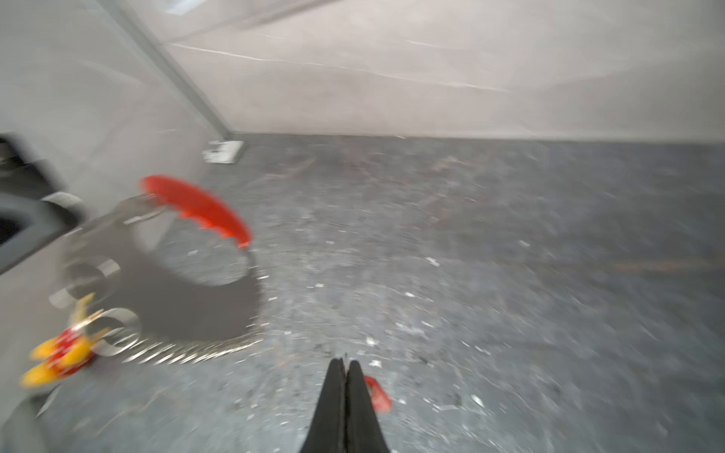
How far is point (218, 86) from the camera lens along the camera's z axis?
62.9 centimetres

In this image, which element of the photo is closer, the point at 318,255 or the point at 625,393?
the point at 625,393

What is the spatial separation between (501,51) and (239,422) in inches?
22.27

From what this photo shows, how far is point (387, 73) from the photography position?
0.409 metres

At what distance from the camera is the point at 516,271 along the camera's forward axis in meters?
0.299

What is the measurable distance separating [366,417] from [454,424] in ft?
0.852

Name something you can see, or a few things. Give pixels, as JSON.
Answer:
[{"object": "tag", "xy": [378, 392]}]

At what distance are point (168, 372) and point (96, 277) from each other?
391 millimetres

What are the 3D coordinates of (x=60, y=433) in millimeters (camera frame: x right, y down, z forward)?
(-513, 348, 455)

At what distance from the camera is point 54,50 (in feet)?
1.622

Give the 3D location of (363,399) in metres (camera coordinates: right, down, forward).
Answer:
(0.005, 0.045, 0.072)

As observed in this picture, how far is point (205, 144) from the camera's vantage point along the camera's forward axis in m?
0.762

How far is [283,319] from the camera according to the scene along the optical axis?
1.276 feet

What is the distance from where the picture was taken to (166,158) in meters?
0.682

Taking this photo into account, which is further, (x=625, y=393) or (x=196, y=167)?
(x=196, y=167)

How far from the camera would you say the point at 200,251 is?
54.3 centimetres

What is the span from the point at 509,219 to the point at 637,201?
126 millimetres

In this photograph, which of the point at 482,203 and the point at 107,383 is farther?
the point at 107,383
